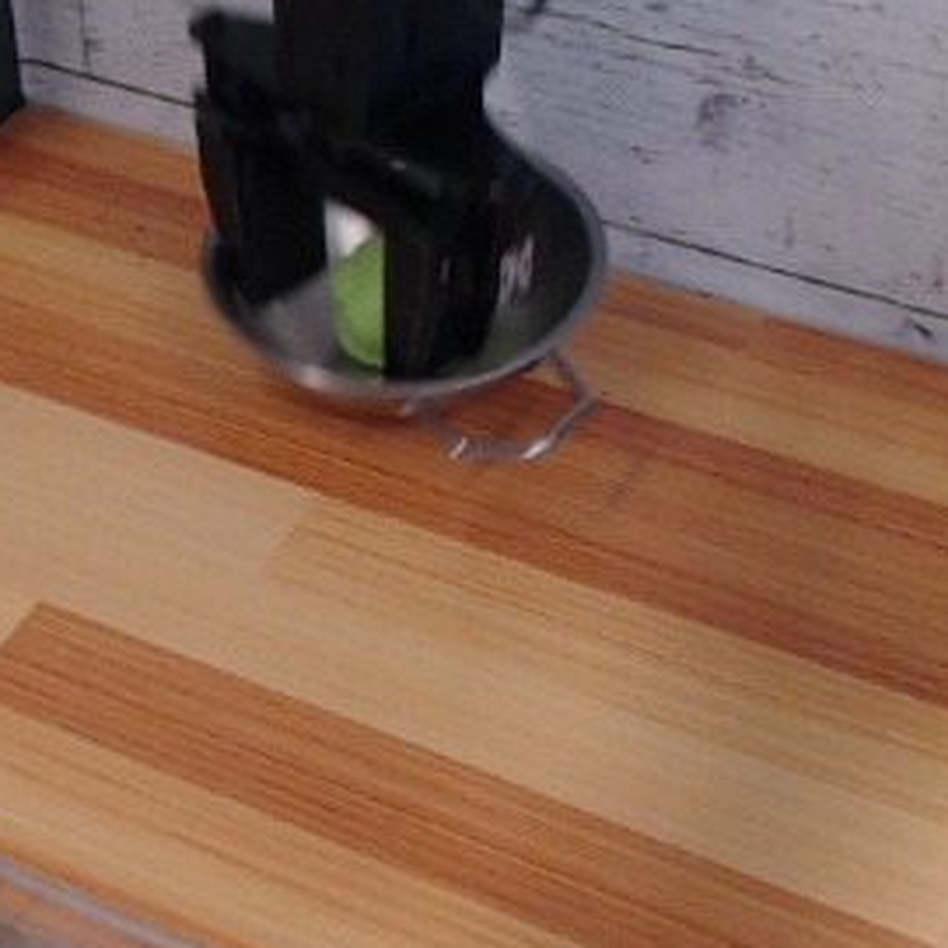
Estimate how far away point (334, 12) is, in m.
0.45
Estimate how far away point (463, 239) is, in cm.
46.3
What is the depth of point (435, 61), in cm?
46.7
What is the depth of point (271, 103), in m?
0.50
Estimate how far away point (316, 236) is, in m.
0.53
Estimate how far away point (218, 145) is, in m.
0.50
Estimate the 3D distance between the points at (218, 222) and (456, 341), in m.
0.07
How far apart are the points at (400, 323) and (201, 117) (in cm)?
7.1
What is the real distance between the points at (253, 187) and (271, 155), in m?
0.009
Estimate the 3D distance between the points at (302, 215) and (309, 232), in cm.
0.7
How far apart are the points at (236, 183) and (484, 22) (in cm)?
7.0
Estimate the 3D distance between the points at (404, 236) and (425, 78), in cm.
3.6
